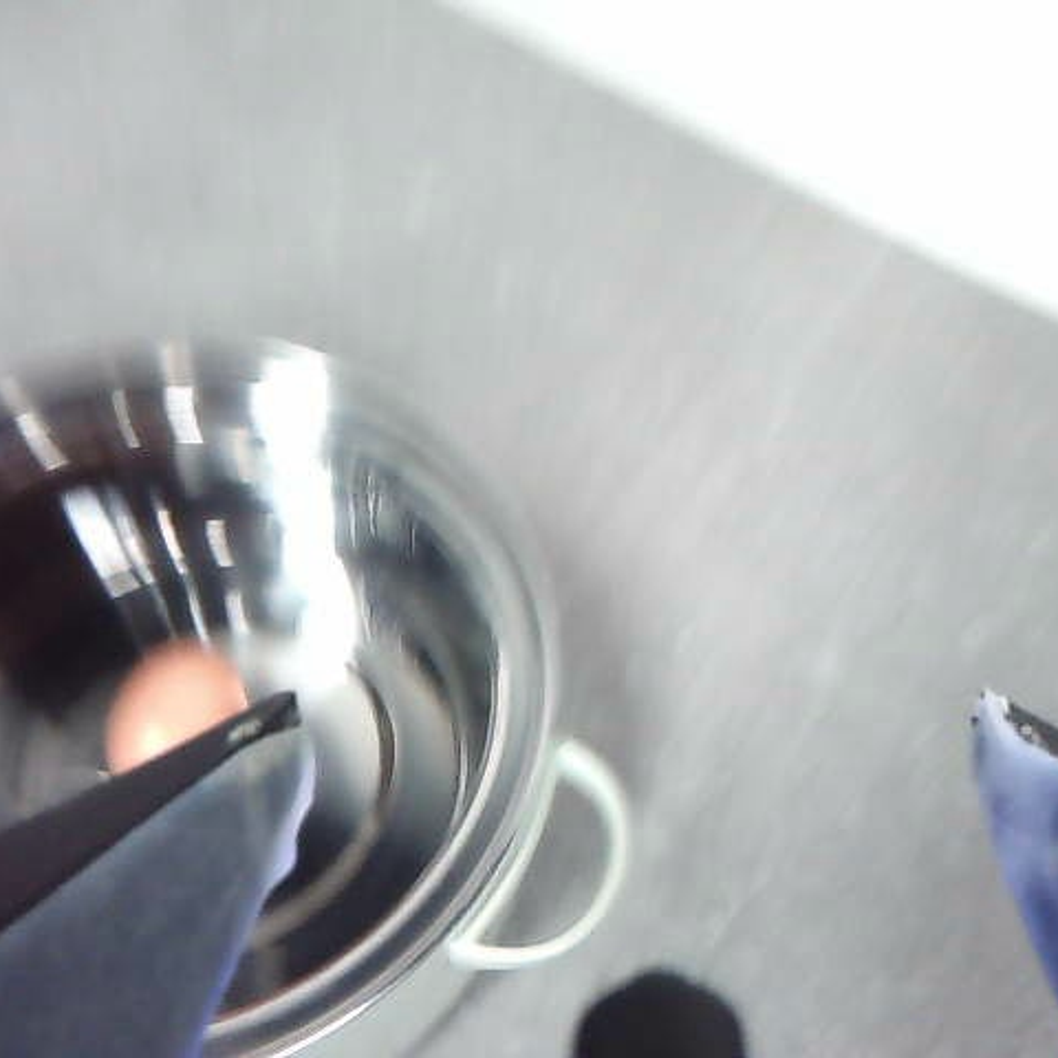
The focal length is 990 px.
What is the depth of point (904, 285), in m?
0.670
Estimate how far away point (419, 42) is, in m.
0.707
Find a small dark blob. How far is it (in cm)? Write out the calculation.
Position in the image: (657, 1017)
Edge pixels: (585, 1012), (735, 1012)
Apparent size = 735 - 585 = 150 px
Actual size: about 6.2 cm
Depth = focal length * actual size / apparent size = 990 * 6.2 / 150 = 40.9 cm
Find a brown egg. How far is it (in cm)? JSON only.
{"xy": [168, 702], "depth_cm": 34.8}
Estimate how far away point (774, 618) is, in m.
0.516
